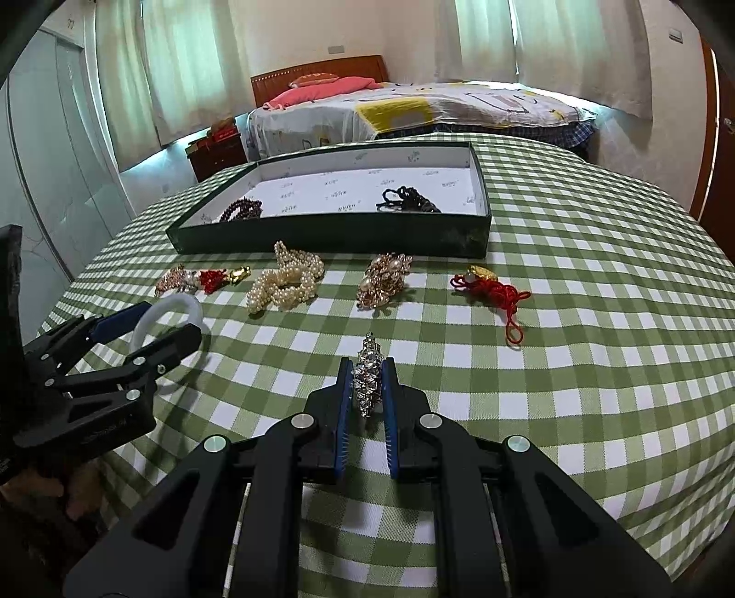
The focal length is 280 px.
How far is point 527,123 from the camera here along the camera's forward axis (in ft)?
2.639

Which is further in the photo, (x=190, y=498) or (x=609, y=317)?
(x=609, y=317)

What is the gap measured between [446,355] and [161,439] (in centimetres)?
17.2

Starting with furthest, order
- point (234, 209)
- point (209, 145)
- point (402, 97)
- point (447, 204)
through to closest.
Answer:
point (209, 145) > point (402, 97) > point (234, 209) > point (447, 204)

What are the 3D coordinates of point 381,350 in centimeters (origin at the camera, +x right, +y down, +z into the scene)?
(0.7, 2.9, 14.9)

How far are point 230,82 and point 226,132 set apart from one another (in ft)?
1.744

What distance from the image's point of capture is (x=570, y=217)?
0.728ft

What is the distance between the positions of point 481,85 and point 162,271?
6.674 feet

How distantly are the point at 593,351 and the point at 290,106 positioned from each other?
7.210 feet

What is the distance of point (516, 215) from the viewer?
23.1 cm

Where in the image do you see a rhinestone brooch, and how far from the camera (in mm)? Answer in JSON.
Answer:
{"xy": [368, 380], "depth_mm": 122}

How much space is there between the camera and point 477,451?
0.061m

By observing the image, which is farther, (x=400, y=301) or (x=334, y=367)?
(x=400, y=301)

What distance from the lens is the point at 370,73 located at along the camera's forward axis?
2.218 meters

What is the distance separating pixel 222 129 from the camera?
176.2 centimetres

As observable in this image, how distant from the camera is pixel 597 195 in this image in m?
0.258

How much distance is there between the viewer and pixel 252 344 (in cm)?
16.5

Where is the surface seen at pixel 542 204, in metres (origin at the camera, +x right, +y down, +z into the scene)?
(0.183, -0.096, 0.245)
